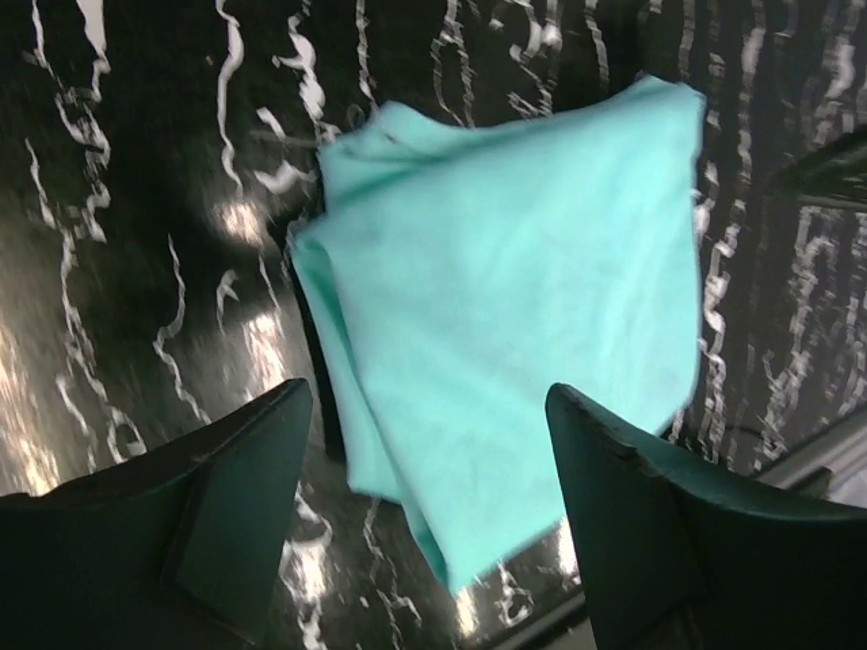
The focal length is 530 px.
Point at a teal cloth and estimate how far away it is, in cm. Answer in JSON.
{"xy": [482, 267], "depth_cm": 23.0}
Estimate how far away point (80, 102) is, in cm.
16.9
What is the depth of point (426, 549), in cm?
24.7
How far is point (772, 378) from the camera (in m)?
0.471
